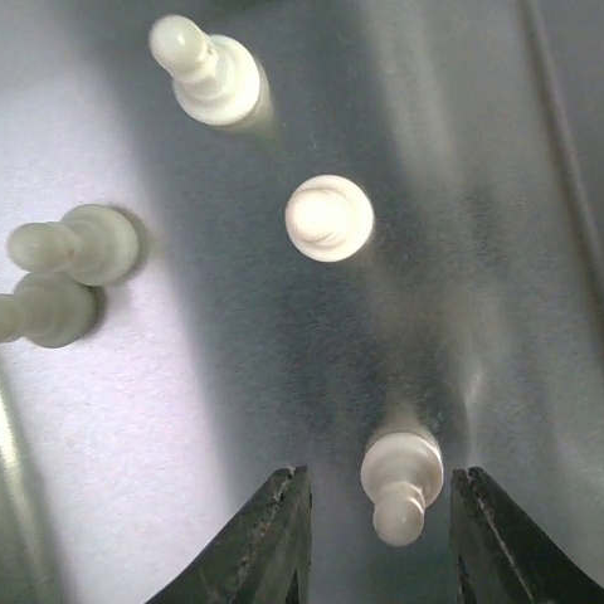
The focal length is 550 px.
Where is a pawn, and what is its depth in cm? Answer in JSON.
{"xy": [86, 246], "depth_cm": 10.0}
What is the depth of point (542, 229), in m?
0.103
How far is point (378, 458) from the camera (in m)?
0.108
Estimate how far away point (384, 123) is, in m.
0.103
